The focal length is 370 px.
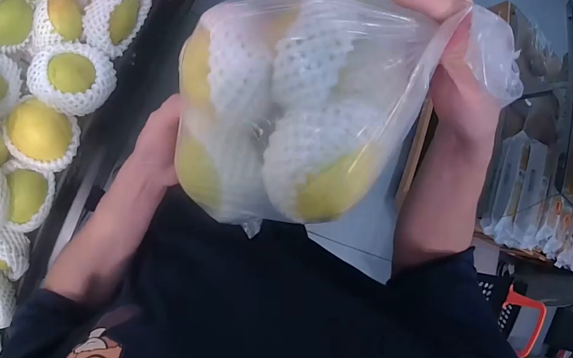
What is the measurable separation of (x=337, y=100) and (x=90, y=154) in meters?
0.390

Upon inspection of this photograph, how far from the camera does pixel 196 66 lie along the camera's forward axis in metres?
0.227

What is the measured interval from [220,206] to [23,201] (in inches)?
9.56

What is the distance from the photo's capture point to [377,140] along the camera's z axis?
0.215 m

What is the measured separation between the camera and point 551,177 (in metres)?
1.137

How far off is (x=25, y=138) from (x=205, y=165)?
0.767 ft

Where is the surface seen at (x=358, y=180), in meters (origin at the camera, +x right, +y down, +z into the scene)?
(0.044, 0.002, 0.227)

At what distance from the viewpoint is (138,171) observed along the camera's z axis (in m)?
0.339

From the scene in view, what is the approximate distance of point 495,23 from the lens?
0.531ft

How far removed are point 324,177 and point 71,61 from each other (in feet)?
1.003

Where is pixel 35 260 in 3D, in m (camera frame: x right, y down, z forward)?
(-0.303, 0.119, 0.376)

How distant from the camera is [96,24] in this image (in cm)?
34.1

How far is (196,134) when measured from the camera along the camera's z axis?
24.8 cm

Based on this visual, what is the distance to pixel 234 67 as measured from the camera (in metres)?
0.210

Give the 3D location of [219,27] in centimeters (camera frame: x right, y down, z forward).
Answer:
(-4.2, -9.5, 21.6)

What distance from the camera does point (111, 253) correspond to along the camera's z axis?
351 mm
